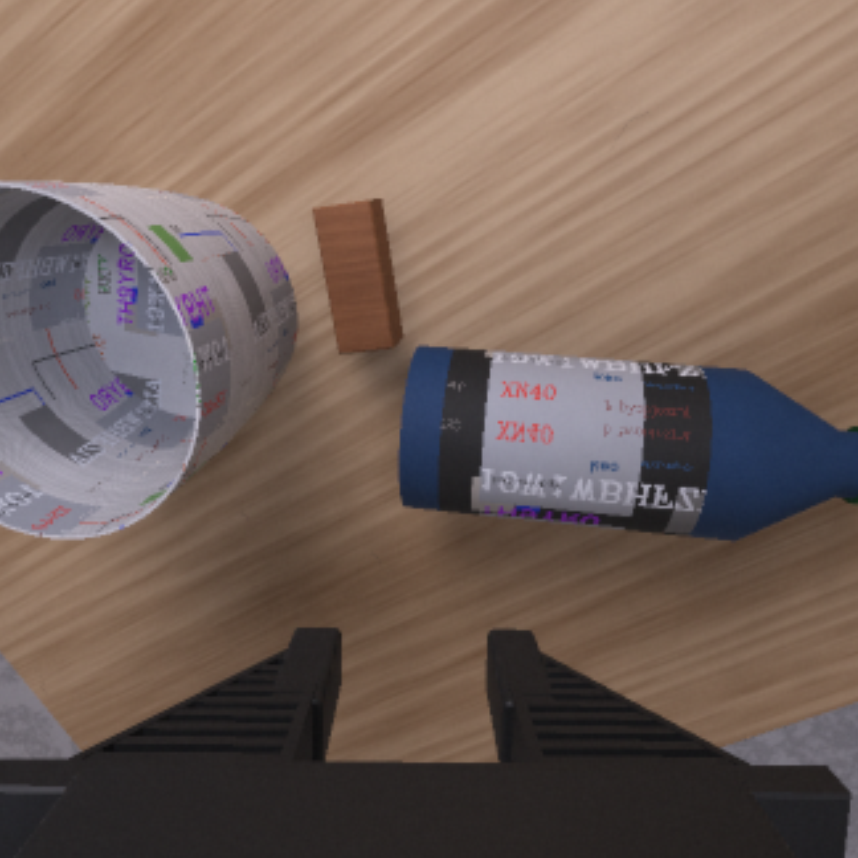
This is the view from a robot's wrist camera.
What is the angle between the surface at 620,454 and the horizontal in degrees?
14°
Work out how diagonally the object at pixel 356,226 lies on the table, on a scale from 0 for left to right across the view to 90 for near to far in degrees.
82°
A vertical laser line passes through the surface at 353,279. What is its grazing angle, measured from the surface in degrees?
90°
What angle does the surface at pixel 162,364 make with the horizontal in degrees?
0°
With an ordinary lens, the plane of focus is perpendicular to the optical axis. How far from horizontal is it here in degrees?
22°
